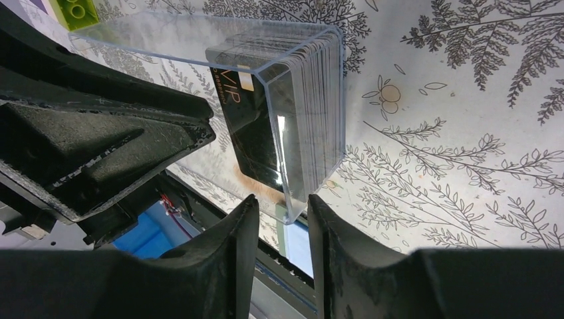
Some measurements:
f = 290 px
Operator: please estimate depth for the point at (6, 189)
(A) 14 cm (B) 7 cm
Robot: A
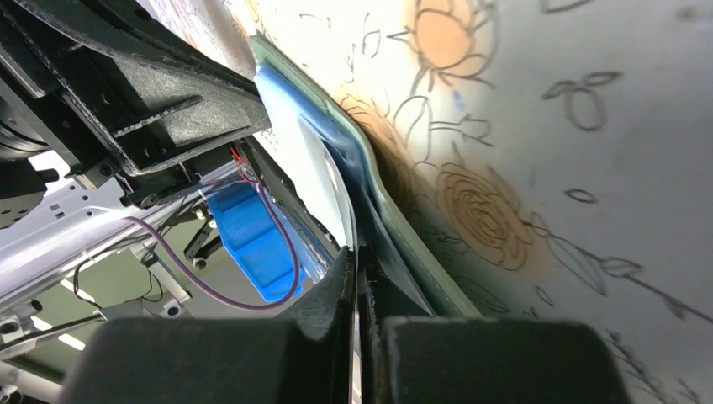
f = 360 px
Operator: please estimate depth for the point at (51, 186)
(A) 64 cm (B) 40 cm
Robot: B
